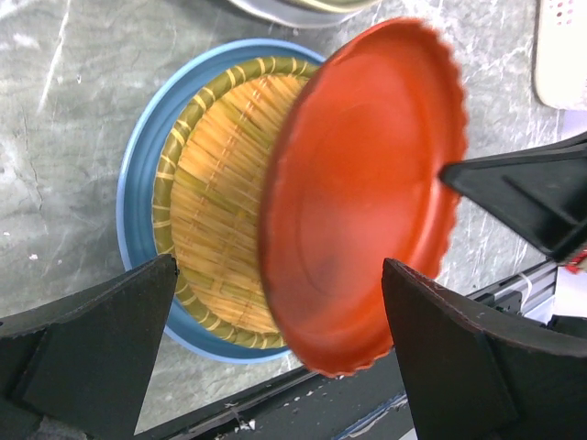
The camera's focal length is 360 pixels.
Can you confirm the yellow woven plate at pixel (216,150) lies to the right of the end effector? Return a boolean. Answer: False
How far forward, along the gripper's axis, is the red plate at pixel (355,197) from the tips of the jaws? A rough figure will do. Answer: 0.05 m
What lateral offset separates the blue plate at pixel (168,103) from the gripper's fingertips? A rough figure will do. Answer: 0.06 m left
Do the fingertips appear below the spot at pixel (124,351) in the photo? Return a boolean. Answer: False
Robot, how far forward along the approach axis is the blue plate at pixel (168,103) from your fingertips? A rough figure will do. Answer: 0.07 m
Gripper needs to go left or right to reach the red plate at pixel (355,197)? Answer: Right
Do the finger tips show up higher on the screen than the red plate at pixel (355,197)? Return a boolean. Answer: False
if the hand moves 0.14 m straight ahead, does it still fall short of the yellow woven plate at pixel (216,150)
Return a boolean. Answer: False
